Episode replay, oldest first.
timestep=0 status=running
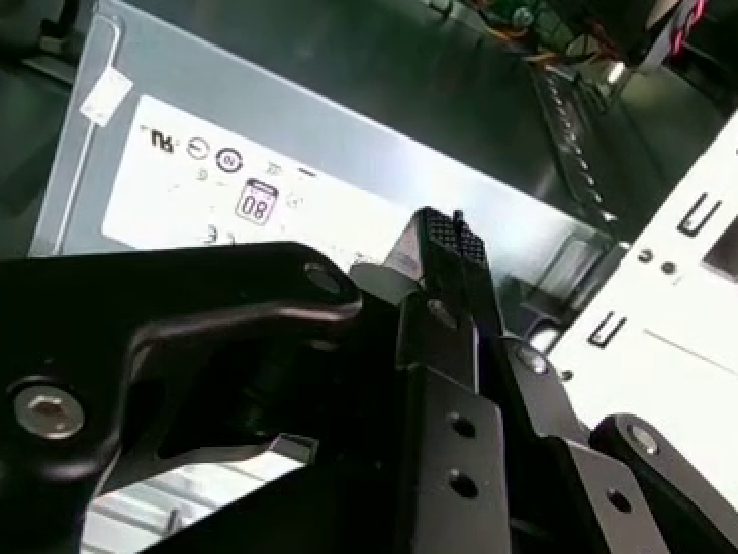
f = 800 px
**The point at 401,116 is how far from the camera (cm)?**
21.0 cm

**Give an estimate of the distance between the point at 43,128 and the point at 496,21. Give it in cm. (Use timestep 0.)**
18.4 cm

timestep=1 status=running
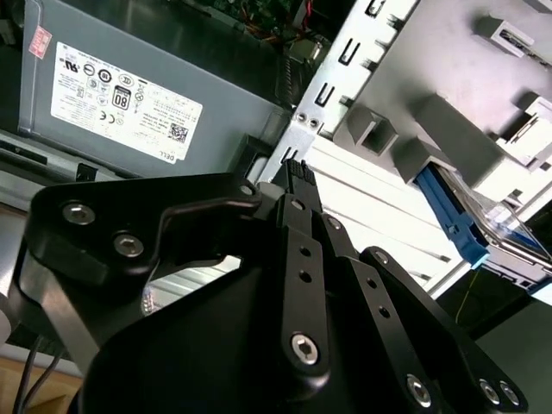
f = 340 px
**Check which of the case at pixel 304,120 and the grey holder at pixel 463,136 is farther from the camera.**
The grey holder

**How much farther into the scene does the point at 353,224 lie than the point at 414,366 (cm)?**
36.0 cm

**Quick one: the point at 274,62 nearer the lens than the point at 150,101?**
No

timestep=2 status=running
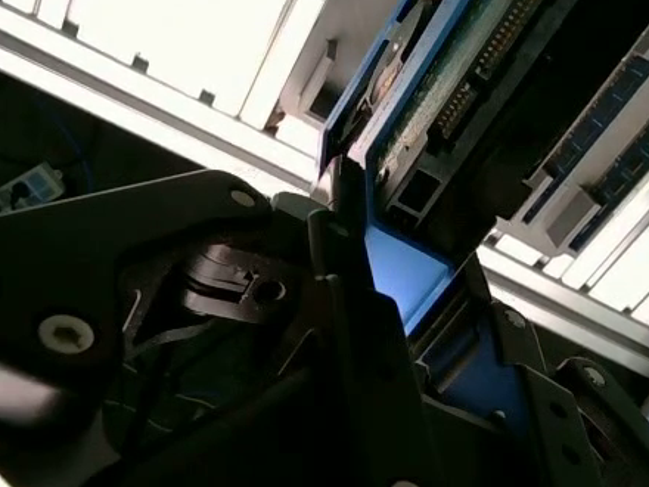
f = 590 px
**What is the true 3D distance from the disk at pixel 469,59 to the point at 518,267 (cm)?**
29.4 cm

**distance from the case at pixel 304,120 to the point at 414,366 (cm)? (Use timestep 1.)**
13.0 cm

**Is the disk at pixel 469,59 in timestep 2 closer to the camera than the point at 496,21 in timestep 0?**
Yes

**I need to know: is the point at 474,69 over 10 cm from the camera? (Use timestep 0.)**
Yes

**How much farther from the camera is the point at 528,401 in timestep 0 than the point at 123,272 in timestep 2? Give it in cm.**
3.0 cm

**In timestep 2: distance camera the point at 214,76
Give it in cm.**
33.4 cm

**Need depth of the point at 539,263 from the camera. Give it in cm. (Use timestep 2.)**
39.0 cm

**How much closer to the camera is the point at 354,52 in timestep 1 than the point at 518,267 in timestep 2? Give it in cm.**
23.4 cm

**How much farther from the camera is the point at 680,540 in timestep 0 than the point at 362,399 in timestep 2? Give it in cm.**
2.7 cm

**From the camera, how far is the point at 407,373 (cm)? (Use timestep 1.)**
6.8 cm

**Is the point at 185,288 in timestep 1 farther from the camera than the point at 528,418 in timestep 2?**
Yes

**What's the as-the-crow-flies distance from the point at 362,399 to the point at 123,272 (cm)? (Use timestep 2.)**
3.8 cm

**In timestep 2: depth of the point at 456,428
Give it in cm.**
8.8 cm

